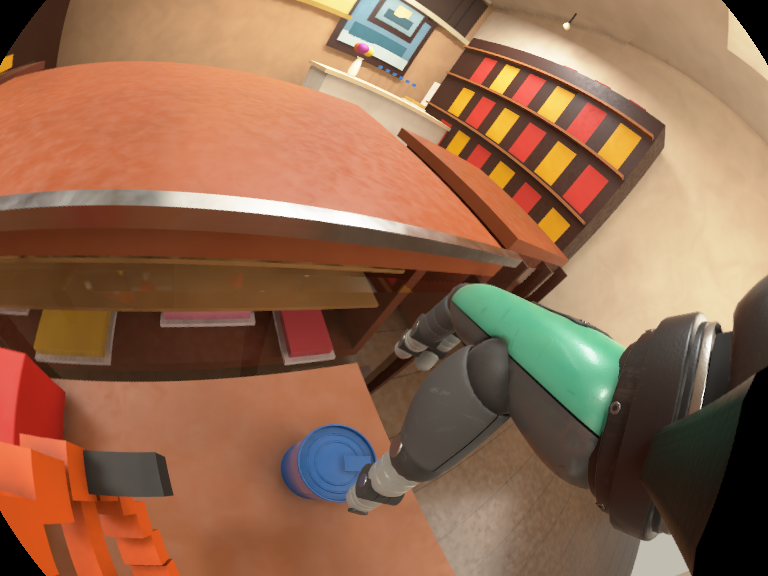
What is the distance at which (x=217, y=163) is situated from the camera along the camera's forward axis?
35.0 cm

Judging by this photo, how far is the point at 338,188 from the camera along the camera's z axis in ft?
1.571

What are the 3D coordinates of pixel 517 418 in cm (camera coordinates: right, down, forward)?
(4.3, 4.2, 7.1)

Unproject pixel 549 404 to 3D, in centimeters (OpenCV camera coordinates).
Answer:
(4.6, 3.2, 6.0)

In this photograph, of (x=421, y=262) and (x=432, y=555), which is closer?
(x=432, y=555)

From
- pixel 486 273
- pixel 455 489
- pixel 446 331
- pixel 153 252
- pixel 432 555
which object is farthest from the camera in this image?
pixel 455 489

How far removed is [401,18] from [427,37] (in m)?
0.627

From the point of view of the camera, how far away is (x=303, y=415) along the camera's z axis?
27.3 cm

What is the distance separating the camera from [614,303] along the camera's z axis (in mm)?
2079

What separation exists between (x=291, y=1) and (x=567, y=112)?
3844 mm

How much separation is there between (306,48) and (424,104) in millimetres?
2096

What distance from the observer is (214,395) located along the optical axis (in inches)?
9.17

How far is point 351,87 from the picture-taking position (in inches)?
92.09

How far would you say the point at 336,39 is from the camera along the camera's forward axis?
2696 mm

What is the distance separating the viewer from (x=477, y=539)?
2.918 feet

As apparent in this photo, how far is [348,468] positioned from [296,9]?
4.654 metres

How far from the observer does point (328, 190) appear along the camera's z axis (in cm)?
45.5

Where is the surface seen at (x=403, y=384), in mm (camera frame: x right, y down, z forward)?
(107, 531, 1405)

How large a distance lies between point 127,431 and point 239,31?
4.526 metres

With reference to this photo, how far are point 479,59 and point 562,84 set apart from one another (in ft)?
4.655

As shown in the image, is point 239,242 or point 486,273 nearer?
point 239,242

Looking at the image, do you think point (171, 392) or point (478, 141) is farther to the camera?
point (478, 141)

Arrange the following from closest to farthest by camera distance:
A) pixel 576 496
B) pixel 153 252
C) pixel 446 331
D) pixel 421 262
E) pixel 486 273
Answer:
pixel 446 331, pixel 153 252, pixel 421 262, pixel 486 273, pixel 576 496
